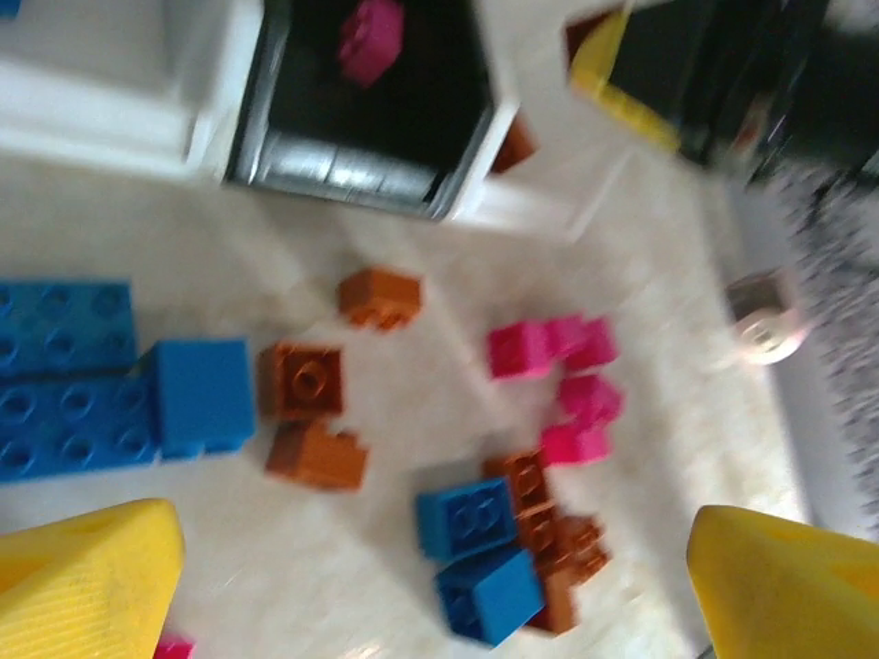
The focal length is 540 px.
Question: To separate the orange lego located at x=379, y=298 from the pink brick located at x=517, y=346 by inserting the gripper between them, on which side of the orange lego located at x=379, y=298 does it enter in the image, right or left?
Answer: Right.

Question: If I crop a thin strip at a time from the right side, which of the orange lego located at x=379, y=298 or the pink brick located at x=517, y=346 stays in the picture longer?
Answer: The orange lego.

